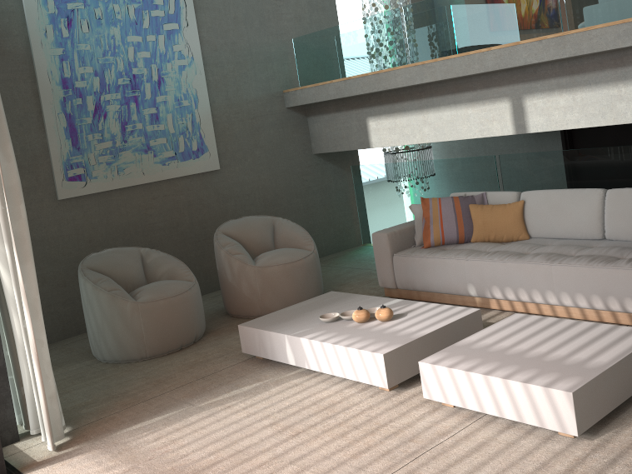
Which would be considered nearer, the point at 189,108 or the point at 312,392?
the point at 312,392

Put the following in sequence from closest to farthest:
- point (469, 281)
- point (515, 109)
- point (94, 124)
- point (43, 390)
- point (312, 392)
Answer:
point (43, 390) → point (312, 392) → point (469, 281) → point (515, 109) → point (94, 124)

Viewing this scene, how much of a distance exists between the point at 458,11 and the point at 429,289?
251 centimetres

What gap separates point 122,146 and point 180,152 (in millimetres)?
617

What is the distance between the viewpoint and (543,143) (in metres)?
8.07

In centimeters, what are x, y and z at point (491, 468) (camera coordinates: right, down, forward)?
(76, 99, 328)

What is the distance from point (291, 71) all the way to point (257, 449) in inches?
209

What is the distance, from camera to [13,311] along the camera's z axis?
4359 millimetres

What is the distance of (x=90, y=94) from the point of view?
671 centimetres

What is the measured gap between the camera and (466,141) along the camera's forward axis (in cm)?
885

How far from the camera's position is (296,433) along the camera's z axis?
395 cm

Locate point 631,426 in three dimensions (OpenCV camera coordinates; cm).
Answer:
(144, 86, 345)

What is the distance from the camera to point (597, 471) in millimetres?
3115

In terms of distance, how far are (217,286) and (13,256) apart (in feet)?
11.9

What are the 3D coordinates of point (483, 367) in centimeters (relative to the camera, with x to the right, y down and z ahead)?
(84, 65, 375)

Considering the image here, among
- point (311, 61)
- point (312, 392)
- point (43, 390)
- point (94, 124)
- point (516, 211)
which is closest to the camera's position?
point (43, 390)

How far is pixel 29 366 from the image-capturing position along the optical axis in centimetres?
427

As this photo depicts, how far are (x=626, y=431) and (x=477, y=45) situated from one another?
3899 millimetres

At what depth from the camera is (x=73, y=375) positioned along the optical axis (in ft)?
18.3

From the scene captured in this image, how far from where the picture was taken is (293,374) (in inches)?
191

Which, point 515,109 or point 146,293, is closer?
point 146,293

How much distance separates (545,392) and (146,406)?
2.48 m

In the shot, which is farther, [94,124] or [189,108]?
[189,108]
